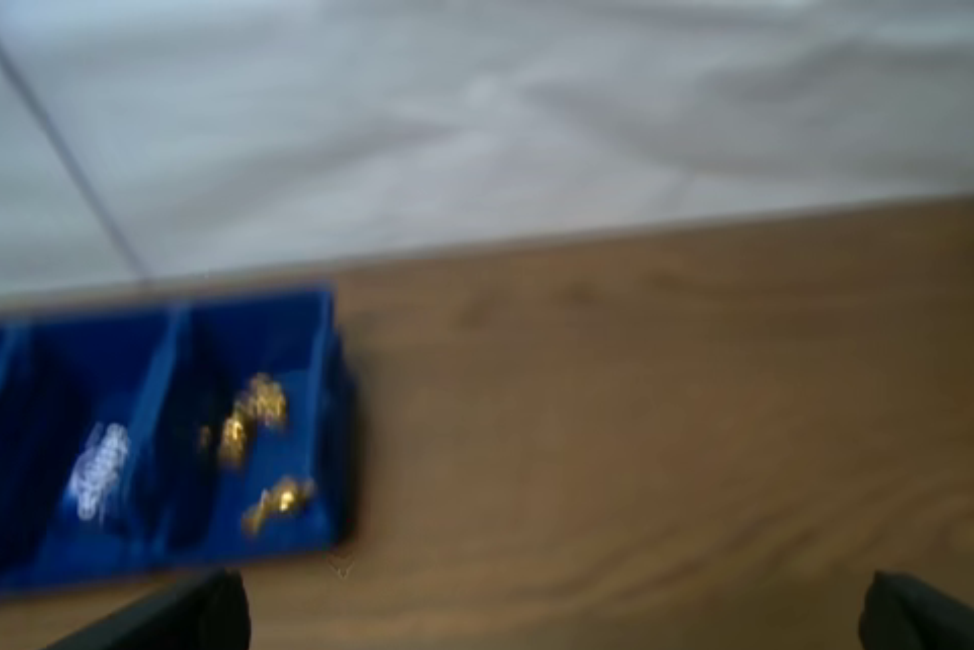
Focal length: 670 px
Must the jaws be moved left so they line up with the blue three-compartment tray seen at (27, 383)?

yes

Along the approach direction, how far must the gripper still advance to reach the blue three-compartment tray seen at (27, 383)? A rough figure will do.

about 27 cm

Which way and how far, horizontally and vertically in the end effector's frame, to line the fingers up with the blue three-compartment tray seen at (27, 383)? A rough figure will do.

33 cm left, then 12 cm down

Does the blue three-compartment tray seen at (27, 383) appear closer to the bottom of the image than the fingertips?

no

